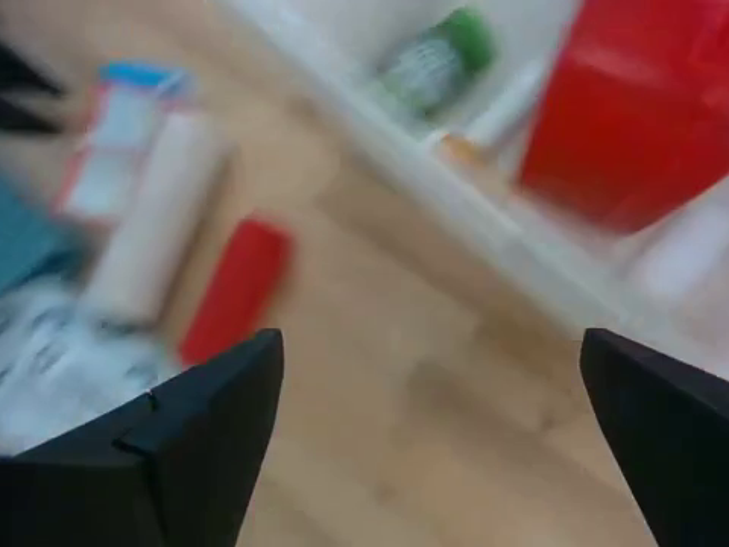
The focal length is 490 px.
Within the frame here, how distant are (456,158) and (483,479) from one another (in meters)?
0.217

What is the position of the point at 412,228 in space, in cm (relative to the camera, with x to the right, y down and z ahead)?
(3.5, -3.2, 35.3)

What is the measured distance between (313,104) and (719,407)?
358 millimetres

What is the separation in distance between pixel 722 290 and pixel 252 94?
36.4 cm

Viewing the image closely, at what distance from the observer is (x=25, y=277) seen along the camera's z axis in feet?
1.243

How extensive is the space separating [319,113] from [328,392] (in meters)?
0.208

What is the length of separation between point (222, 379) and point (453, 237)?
0.931ft

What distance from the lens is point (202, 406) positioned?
0.230ft

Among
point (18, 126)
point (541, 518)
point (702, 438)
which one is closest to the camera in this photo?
point (702, 438)

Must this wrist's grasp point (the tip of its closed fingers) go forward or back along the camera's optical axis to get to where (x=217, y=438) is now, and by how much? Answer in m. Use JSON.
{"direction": "back", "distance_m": 0.035}

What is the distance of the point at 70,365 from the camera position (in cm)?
34.5

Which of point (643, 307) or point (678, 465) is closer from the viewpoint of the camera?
point (678, 465)

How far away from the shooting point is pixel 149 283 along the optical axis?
1.173ft

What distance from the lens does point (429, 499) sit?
0.328 metres

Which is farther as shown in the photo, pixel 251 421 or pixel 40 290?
pixel 40 290

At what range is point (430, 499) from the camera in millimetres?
328

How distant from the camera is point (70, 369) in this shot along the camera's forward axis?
0.343m

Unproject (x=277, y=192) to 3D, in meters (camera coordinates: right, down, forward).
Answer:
(-0.065, -0.061, 0.378)

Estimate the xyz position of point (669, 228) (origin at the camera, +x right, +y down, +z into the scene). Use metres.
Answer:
(0.204, -0.030, 0.316)

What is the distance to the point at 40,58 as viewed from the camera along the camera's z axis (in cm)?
43.9

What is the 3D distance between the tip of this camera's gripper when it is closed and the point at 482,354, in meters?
0.235

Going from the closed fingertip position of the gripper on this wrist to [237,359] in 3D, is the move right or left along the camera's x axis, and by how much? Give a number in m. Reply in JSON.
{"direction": "left", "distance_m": 0.040}

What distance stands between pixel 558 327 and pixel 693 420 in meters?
0.264

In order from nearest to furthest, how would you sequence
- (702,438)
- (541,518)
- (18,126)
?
(702,438), (541,518), (18,126)

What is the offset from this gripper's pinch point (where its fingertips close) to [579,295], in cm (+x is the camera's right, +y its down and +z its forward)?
(12.5, -0.4, 21.1)

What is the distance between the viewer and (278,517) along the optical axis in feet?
1.141

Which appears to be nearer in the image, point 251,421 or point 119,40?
point 251,421
